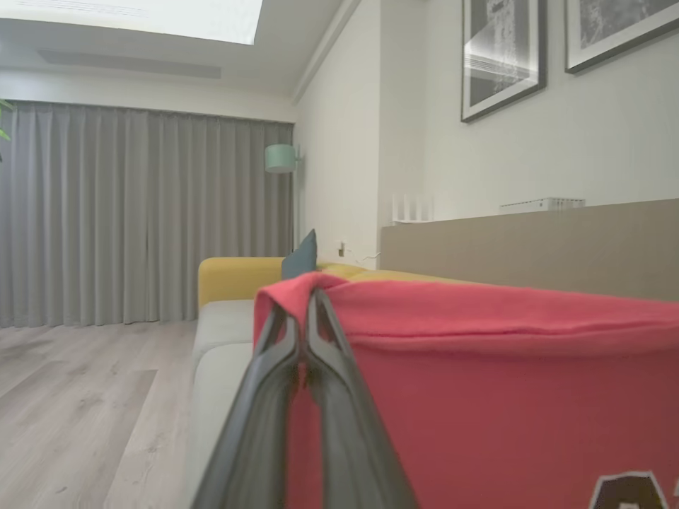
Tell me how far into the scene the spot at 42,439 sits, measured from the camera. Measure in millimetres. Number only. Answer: 1178
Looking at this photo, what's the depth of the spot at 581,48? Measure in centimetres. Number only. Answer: 115.9
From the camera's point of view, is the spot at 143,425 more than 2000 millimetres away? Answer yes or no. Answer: no
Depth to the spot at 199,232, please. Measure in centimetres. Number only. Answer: 340.0
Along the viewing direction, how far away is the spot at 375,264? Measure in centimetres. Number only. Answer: 192.5
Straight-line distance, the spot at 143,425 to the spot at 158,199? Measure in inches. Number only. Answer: 97.6
